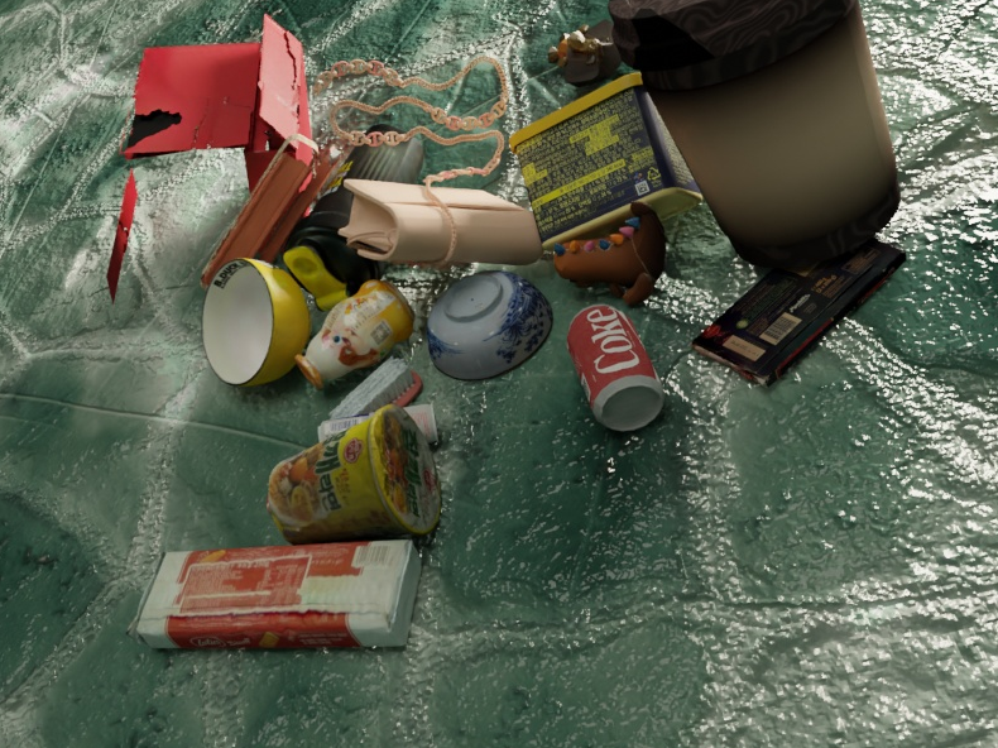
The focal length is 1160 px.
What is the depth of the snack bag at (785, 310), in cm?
86.5
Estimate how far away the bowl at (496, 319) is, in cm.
98.5
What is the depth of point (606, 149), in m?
0.933
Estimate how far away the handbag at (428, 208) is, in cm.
99.1
